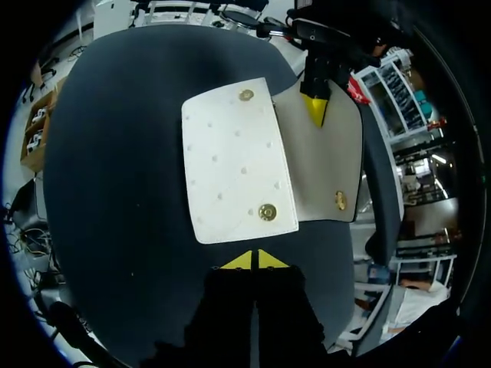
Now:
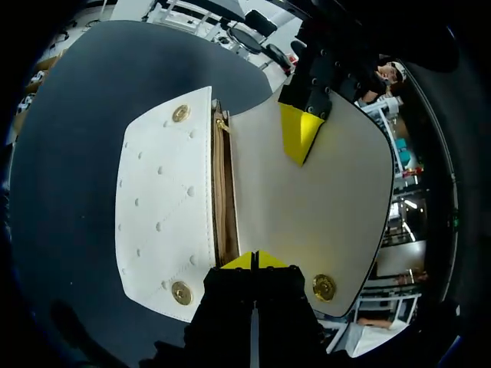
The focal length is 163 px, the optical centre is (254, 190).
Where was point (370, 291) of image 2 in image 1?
[409, 252]
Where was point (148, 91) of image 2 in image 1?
[176, 80]
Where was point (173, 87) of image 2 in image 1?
[198, 72]
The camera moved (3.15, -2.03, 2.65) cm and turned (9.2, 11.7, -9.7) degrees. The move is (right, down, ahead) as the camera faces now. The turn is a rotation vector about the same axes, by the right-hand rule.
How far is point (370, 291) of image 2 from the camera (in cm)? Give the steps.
Same point in image 1: (409, 252)
Lens distortion: too large to triangulate
Depth ≈ 161.6 cm
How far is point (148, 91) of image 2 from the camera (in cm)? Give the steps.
Same point in image 1: (176, 80)
Lens distortion: too large to triangulate
Depth ≈ 21.0 cm
